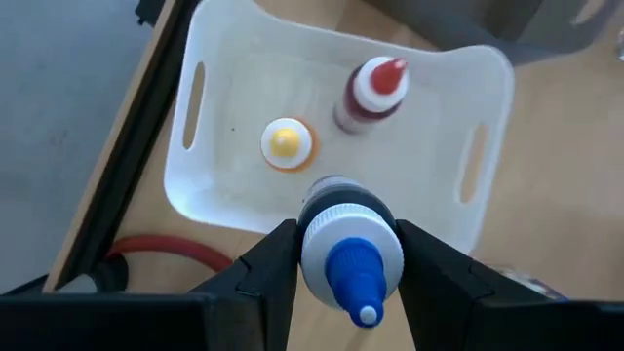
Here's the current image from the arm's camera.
What does the blue cap measure across?
Answer: 12 millimeters
the depth at the red-capped bottle?
a: 165 millimeters b: 308 millimeters
Answer: a
how far is it the red-capped bottle at [372, 90] to the blue cap at [351, 258]
a: 196 millimeters b: 114 millimeters
Answer: b
